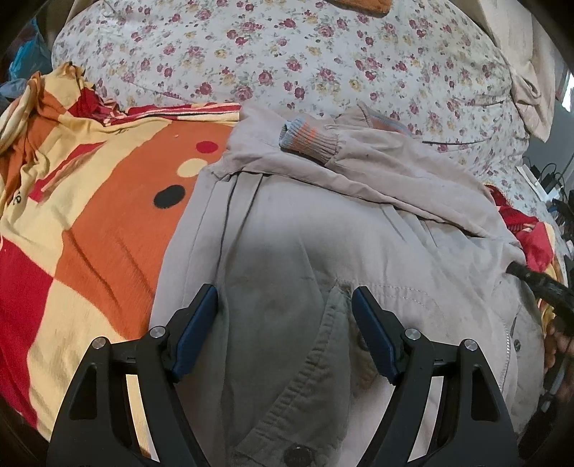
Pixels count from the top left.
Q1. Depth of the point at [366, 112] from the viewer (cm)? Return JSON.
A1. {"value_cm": 33}

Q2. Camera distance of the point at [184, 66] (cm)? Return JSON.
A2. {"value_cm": 30}

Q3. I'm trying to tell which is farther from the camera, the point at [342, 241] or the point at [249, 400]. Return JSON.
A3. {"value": "point at [342, 241]"}

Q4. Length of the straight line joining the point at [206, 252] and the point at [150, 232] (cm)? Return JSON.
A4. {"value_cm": 5}

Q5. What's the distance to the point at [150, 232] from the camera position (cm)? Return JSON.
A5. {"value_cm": 14}

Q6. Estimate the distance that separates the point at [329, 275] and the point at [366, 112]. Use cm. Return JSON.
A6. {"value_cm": 33}

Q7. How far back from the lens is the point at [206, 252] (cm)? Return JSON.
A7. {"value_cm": 13}

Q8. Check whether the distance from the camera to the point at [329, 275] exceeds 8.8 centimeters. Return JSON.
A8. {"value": true}

